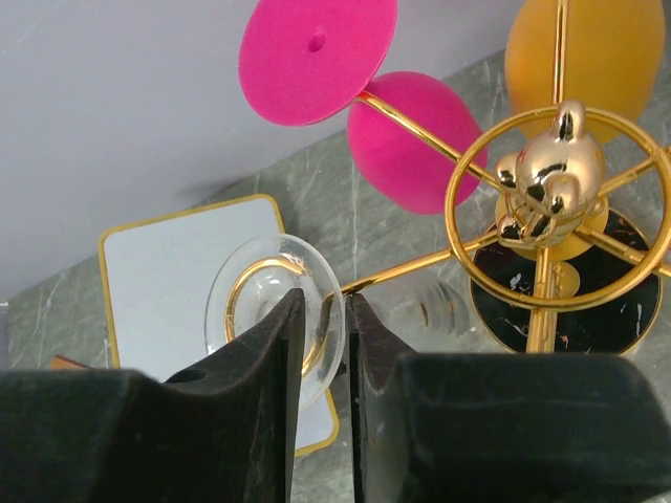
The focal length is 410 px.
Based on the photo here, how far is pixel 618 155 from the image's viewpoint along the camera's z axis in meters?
0.376

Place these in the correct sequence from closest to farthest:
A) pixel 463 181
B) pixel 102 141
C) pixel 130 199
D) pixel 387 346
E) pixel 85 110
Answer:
pixel 387 346 → pixel 463 181 → pixel 85 110 → pixel 102 141 → pixel 130 199

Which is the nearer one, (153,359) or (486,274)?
(486,274)

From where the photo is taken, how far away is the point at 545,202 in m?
0.099

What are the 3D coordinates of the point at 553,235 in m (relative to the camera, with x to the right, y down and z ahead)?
(0.060, -0.004, 0.118)

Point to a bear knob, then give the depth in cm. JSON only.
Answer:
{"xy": [543, 174], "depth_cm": 9.8}

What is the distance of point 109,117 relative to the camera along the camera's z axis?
0.398 metres

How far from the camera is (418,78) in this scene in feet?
0.753

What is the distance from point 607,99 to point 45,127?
18.05 inches

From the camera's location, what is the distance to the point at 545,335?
13.2 centimetres

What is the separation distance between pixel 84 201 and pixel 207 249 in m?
0.196

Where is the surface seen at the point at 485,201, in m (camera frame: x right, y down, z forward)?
(0.147, -0.048, 0.423)

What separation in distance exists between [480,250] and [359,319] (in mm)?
315

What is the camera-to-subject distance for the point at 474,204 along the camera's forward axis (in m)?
0.428

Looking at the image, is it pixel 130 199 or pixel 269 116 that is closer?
pixel 269 116

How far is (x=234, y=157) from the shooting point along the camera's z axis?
51.9 centimetres

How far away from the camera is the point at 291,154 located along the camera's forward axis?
54.1 cm

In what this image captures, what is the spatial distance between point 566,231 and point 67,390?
121 millimetres
